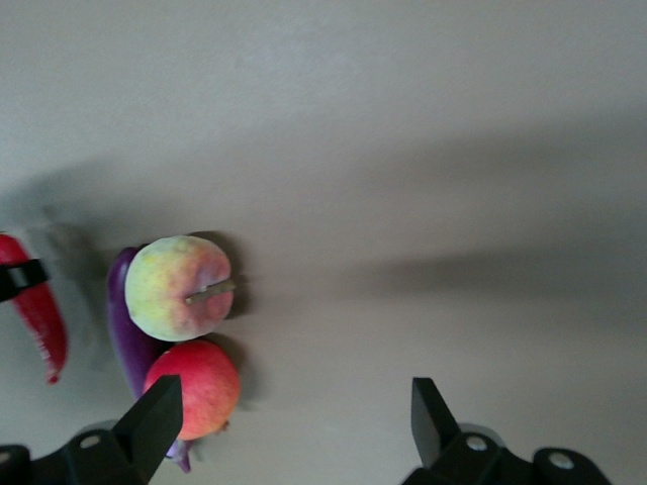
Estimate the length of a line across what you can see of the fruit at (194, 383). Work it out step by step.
Actual size ≈ 7.6 cm
Endpoints: (169, 349), (224, 425)
Apparent size = √((224 - 169)² + (425 - 349)²) = 94 px
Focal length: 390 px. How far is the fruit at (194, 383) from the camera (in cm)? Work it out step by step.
Depth = focal length · actual size / apparent size = 390 · 7.6 / 94 = 31.5 cm
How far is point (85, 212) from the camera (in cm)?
33.8
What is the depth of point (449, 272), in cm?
28.8
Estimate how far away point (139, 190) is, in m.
0.320
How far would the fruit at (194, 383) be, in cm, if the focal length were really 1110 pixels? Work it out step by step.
Depth = focal length · actual size / apparent size = 1110 · 7.6 / 94 = 89.7 cm
